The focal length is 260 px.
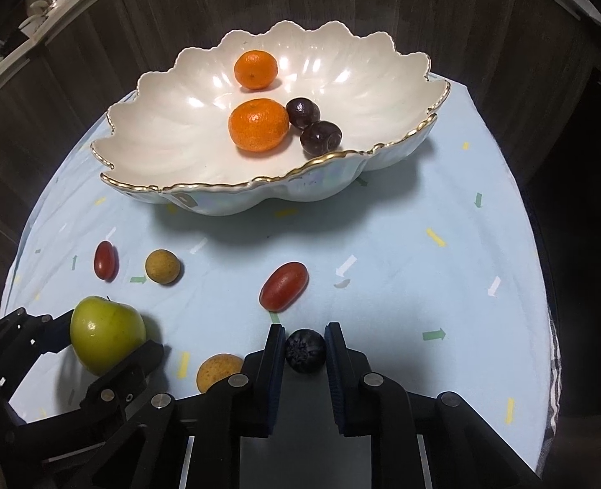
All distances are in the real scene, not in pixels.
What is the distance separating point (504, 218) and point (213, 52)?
1.136 ft

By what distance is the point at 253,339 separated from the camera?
13.2cm

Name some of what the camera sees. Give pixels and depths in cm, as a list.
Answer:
- dark blueberry (305, 350): 11.0 cm
- light blue cloth (425, 268): 14.1 cm

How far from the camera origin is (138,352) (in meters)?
0.105

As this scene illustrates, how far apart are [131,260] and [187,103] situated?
0.602ft

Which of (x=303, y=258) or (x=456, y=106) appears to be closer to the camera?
(x=303, y=258)

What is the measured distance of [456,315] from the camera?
12.4cm

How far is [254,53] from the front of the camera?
8.59 inches

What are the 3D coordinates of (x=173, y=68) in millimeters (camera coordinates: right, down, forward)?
(-146, -207, 220)

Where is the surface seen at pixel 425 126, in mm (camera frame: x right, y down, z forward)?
(62, -61, 109)

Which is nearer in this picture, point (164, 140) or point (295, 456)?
point (295, 456)

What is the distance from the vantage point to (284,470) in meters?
0.093

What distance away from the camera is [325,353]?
0.368ft

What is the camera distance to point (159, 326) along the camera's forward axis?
0.456 ft

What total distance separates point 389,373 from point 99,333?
151mm

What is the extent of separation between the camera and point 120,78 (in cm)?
45.2

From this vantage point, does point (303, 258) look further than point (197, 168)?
No

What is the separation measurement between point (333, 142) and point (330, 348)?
140 mm
